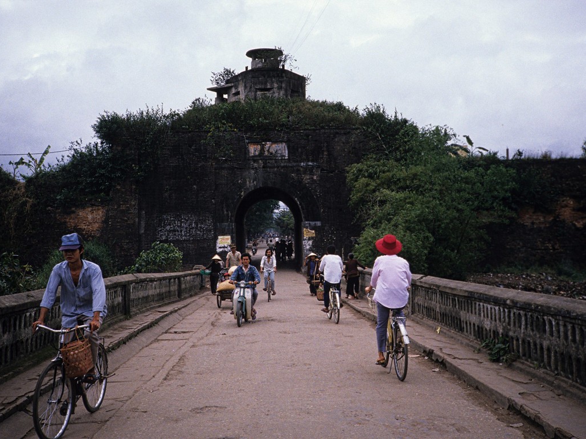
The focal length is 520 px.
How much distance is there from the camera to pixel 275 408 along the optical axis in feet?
16.2

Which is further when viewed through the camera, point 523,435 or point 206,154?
point 206,154

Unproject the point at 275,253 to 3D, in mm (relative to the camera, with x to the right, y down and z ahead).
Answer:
(-1305, 2609, 39635)

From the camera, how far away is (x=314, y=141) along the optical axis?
2534 centimetres

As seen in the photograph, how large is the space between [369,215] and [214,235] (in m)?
7.31

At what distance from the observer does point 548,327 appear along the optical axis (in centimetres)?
551

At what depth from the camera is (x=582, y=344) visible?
16.0ft

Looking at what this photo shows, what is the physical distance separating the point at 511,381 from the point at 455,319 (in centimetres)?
279

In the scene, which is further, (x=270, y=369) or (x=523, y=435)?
(x=270, y=369)

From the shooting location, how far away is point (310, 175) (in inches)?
994

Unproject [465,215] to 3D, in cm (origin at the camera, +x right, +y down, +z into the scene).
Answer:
(651, -14, 2000)

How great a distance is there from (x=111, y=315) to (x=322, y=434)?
6404mm

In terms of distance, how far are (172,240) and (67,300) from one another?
20052 millimetres

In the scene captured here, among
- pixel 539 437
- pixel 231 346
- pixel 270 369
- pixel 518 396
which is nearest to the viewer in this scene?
pixel 539 437

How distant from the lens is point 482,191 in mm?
24398

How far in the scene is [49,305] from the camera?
452cm

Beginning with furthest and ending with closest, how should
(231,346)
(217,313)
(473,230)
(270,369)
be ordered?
(473,230) → (217,313) → (231,346) → (270,369)

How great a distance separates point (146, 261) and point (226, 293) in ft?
32.3

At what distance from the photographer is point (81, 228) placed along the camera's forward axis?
24.2 meters

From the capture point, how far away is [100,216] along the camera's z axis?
953 inches

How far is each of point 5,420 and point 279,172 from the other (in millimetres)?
21215

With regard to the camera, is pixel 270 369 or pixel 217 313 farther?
pixel 217 313

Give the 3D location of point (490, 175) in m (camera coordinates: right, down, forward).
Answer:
(9.16, -2.02, 24.62)
